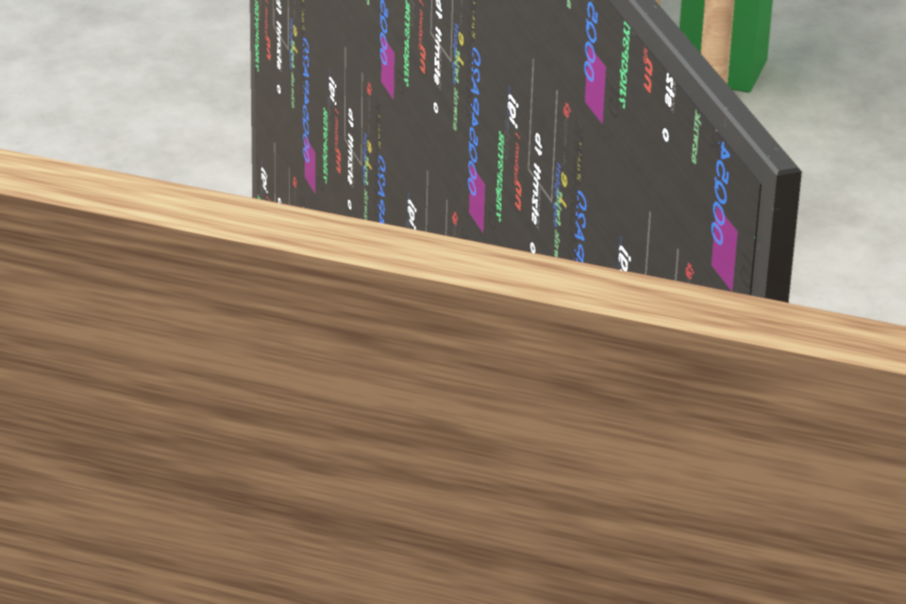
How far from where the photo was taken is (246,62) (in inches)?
139.88

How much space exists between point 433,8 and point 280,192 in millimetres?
285

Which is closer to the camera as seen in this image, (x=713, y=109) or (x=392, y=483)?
(x=392, y=483)

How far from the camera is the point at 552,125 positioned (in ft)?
3.47

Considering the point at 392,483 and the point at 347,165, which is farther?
the point at 347,165

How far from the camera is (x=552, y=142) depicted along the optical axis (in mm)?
1061

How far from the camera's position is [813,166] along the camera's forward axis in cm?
338.9

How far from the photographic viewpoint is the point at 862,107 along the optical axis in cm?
350.2

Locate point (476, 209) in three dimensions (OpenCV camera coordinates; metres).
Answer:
(0.009, -0.035, 1.156)

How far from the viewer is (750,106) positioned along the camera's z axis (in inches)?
137.71

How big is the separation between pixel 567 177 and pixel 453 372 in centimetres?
31.5

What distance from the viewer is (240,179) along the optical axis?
3335 mm

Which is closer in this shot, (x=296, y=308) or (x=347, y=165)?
(x=296, y=308)

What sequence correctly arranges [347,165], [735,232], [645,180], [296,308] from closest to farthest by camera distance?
1. [296,308]
2. [735,232]
3. [645,180]
4. [347,165]

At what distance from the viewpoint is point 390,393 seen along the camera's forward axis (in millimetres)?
756

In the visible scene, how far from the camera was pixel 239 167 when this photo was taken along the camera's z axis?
11.011 feet

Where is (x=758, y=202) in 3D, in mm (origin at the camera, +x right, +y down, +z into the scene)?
(89, -29, 899)

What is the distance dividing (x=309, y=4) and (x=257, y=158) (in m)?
0.15

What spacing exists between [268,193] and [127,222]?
704mm

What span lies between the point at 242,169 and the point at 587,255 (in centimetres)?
232.7

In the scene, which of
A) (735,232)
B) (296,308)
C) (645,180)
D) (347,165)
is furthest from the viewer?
(347,165)

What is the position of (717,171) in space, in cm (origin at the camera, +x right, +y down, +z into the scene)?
(7.9, -3.9, 92.4)
